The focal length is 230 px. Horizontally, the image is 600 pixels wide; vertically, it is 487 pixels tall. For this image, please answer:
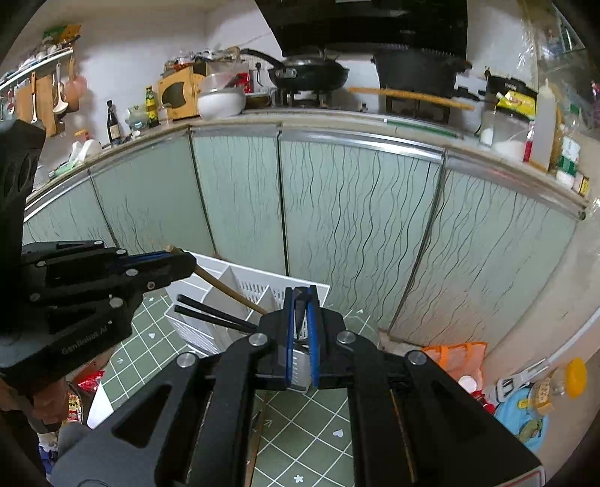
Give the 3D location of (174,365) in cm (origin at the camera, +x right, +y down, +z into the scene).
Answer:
(-4.1, 4.2, 6.1)

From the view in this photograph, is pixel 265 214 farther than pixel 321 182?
Yes

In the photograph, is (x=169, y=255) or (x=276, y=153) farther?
(x=276, y=153)

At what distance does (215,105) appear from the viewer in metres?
0.677

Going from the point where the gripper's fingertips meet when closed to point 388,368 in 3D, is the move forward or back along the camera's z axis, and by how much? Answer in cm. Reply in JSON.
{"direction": "back", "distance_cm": 6.1}

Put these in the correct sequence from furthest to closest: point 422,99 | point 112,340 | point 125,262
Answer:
point 422,99
point 125,262
point 112,340

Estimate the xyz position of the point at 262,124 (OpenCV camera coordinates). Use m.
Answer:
(-0.105, -0.345, 0.626)

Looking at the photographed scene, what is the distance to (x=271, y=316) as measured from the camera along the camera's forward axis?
0.322 ft

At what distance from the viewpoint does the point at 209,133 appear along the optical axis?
75.6cm

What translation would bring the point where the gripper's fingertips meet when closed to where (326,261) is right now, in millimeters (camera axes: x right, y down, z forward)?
(97, 35, 646)

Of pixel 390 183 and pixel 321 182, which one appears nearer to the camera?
pixel 390 183

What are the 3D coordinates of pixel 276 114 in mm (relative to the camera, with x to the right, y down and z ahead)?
(-63, -377, 621)

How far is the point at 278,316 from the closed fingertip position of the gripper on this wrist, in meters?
0.033

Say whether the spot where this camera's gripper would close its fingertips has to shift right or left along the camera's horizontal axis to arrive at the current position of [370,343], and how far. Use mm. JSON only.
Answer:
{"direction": "right", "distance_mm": 26}

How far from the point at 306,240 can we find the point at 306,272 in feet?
0.491

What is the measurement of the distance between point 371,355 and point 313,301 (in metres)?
0.044

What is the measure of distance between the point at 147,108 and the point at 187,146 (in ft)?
1.914

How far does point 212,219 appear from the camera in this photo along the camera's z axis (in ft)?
3.382

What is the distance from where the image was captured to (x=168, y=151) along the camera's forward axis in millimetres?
761

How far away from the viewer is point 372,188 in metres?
0.555

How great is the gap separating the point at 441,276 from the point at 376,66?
726mm

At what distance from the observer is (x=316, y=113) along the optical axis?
0.585 meters

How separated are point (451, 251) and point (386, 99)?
0.560 m

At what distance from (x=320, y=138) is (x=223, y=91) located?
0.416 m

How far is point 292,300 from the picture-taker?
0.370ft

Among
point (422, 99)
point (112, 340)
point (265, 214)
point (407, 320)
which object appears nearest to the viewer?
point (112, 340)

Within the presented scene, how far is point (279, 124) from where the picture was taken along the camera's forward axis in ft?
1.979
